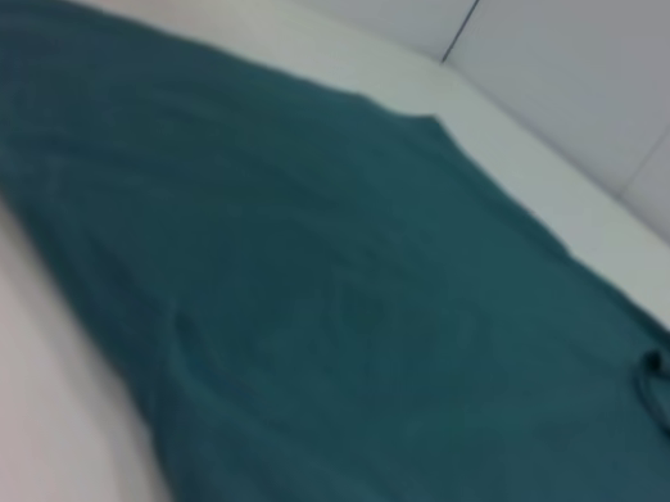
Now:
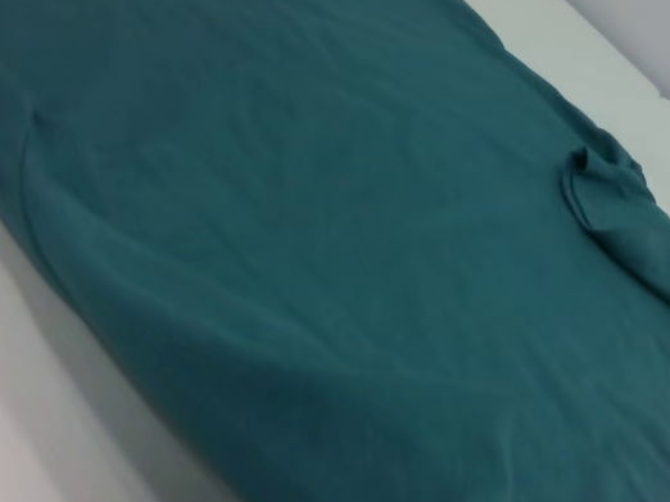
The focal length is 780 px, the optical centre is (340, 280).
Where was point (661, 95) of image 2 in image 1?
out of view
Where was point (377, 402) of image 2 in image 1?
out of view
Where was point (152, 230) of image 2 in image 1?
[269, 419]
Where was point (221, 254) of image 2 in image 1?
[329, 443]
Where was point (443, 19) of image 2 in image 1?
[512, 227]
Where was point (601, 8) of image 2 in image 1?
[659, 215]
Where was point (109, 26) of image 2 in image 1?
[230, 238]
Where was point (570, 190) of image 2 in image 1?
[646, 390]
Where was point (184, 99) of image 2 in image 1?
[292, 300]
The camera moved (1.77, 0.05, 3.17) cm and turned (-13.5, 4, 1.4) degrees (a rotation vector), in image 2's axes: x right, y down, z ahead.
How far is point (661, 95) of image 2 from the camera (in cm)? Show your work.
Match in image 1: out of view, so can't triangulate
Estimated depth ≈ 88.6 cm
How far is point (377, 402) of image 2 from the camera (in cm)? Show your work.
Match in image 1: out of view, so can't triangulate
Estimated depth ≈ 27.6 cm
